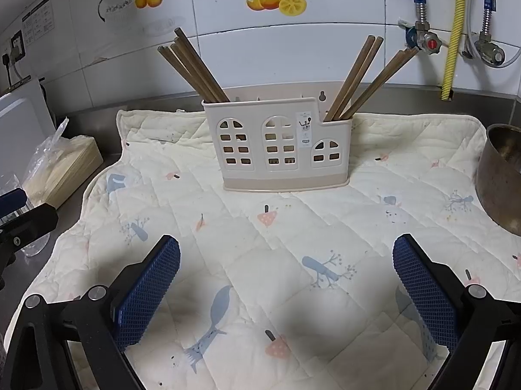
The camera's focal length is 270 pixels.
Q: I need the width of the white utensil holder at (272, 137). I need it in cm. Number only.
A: 18.7
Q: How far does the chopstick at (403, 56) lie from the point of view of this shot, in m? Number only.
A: 0.248
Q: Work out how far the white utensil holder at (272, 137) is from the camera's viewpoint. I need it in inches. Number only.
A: 13.5
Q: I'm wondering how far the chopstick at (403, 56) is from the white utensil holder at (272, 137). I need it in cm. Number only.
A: 19.1
